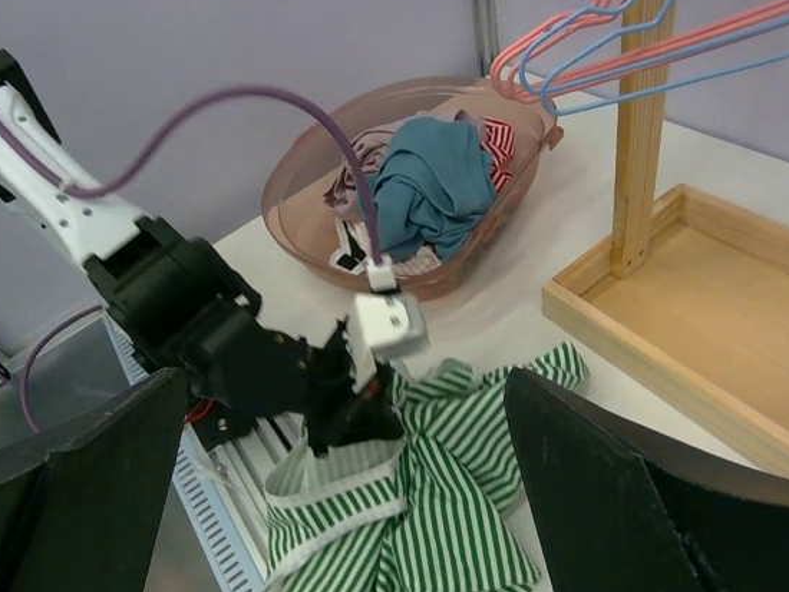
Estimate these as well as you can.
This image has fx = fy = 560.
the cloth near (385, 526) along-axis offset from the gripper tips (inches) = 4
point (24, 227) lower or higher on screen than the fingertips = higher
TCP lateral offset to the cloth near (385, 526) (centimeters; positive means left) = -3
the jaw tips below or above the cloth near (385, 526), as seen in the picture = above
